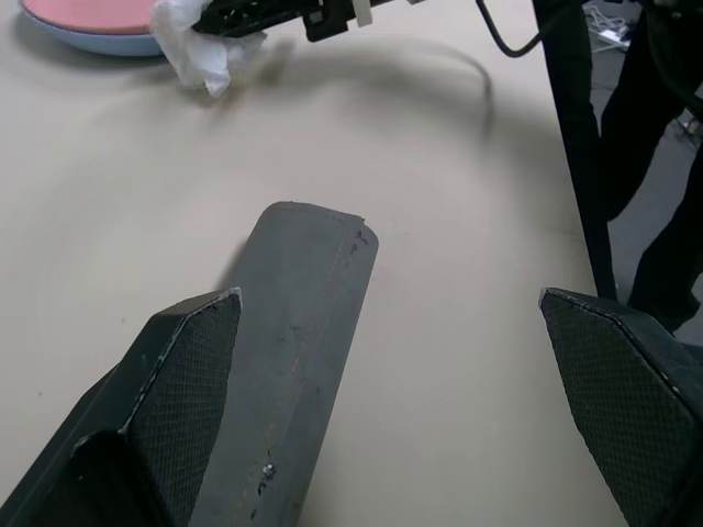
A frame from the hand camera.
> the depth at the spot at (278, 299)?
Looks like 17.6 centimeters.
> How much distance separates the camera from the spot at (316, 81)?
Depth: 32.9 centimeters.
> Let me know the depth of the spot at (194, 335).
The depth is 7.6 centimeters.
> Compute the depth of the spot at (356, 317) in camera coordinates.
About 19.1 centimeters from the camera.
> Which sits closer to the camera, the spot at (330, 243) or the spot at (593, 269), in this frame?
It looks like the spot at (330, 243) is nearer.
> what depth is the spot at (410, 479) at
Maybe 16.1 centimeters.
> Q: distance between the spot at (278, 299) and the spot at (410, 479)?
It's about 8.5 centimeters.
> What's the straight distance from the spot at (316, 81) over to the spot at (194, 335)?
About 29.6 centimeters apart.
